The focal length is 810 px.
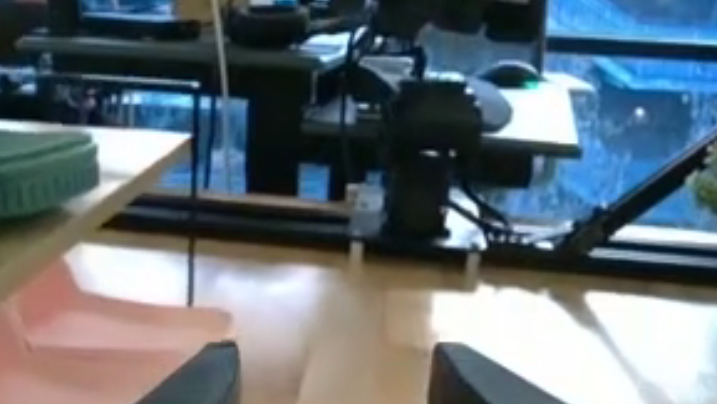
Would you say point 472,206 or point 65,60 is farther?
point 65,60

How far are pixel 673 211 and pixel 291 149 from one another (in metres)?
0.54

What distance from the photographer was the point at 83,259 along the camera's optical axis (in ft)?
2.37

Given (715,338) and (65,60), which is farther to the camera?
(65,60)

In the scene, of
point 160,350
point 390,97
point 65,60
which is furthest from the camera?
point 65,60

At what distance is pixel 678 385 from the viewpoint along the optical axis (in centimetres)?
58.0

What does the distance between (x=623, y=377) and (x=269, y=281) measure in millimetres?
299

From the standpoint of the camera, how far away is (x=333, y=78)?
119.5 cm

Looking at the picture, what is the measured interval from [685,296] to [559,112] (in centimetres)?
59.4

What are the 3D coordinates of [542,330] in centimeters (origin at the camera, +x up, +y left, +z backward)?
(-10.4, -14.4, -65.7)

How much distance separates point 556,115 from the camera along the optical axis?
4.230 feet

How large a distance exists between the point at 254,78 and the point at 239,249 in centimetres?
42.7

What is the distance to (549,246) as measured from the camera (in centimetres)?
79.5

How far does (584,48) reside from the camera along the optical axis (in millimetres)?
3024

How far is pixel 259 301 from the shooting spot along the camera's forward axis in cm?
66.3

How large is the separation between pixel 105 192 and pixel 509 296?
17.03 inches

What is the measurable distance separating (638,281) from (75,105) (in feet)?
2.84

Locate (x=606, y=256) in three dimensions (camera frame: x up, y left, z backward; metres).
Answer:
(-0.053, -0.232, -0.792)

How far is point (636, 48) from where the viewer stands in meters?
3.04

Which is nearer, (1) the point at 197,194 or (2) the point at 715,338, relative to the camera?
(2) the point at 715,338

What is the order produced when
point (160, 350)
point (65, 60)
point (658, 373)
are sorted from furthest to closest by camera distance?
1. point (65, 60)
2. point (658, 373)
3. point (160, 350)

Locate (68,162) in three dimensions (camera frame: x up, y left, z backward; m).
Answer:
(0.016, 0.120, -0.321)

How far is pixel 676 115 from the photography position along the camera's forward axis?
3.04 meters
